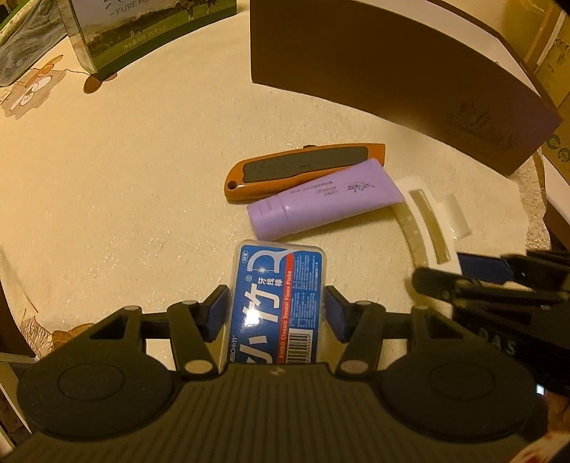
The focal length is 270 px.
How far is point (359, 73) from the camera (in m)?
0.214
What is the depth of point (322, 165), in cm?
19.9
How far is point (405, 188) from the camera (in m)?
0.185
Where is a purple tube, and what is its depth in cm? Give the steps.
Position in the image: (355, 190)
Endpoints: (318, 178), (331, 222)
Apparent size = √((331 − 318)² + (222 − 178)²) = 46 px
Real size ≈ 3.2 cm
Depth = focal length × real size ÷ apparent size = 270 × 3.2 ÷ 46 = 18.8 cm
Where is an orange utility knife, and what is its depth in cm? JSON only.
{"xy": [260, 177], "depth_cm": 19.0}
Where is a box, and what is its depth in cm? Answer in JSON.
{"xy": [420, 64], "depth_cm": 17.8}
